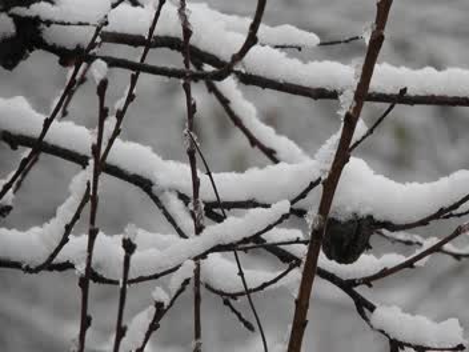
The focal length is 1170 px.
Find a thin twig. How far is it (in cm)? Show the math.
Pixel: (253, 288)
Opposite edges: (212, 292), (297, 267)
Size in pixels = √((297 - 212)² + (292 - 267)²) = 89 px
Physical size ≈ 4.6 cm
Depth = focal length · physical size / size in pixels = 1170 · 4.6 / 89 = 60.5 cm
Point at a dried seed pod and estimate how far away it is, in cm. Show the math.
Pixel: (347, 239)
Opposite edges: (325, 254), (373, 219)
Size in pixels = √((373 - 325)² + (254 - 219)²) = 59 px
Physical size ≈ 3.0 cm
Depth = focal length · physical size / size in pixels = 1170 · 3.0 / 59 = 59.5 cm
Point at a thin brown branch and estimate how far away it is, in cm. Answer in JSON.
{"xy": [327, 91], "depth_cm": 60.3}
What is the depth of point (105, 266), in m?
0.601
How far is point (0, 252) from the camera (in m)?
0.603
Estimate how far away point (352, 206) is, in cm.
59.7
